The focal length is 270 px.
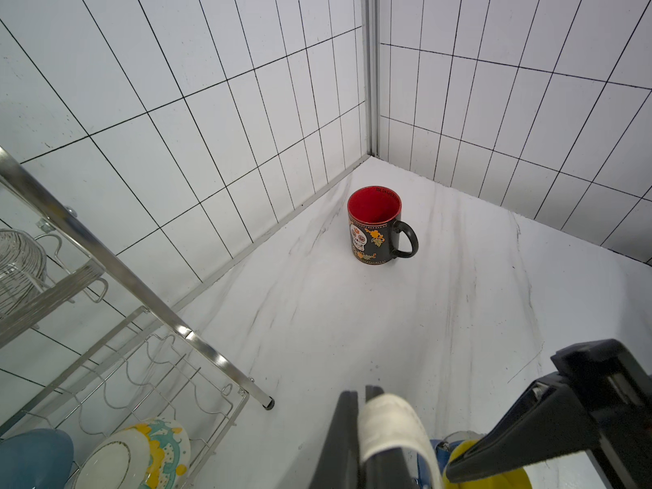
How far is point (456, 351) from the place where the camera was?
417mm

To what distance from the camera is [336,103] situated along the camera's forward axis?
26.85 inches

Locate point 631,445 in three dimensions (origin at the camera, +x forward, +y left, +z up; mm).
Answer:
(102, -127, -79)

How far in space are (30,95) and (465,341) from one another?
62.8cm

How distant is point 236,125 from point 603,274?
0.720 metres

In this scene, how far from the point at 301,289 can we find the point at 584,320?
1.598 ft

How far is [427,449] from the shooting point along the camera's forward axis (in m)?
0.067

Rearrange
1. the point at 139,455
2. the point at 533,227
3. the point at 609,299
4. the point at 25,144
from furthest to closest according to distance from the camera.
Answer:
the point at 533,227 > the point at 609,299 > the point at 25,144 > the point at 139,455

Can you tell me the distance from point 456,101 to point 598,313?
47.5 cm

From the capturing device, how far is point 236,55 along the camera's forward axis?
47.1 cm

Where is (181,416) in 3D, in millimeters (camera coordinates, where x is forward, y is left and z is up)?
(418, 207, -234)

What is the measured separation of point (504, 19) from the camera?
46.2 cm

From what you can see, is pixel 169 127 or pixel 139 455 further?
pixel 169 127

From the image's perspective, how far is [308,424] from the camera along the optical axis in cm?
38.6

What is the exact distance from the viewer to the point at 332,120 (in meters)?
0.695

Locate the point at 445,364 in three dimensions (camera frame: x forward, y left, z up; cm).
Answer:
(40.8, -18.6, -17.4)

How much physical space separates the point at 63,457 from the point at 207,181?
0.390 metres

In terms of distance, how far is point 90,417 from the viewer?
1.427 ft

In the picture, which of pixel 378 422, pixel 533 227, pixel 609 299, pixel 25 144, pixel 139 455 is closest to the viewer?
pixel 378 422

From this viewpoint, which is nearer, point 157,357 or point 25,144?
point 25,144

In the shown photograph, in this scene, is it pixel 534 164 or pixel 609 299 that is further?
pixel 534 164

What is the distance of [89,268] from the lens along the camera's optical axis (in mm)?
179

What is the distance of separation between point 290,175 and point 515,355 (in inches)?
21.80
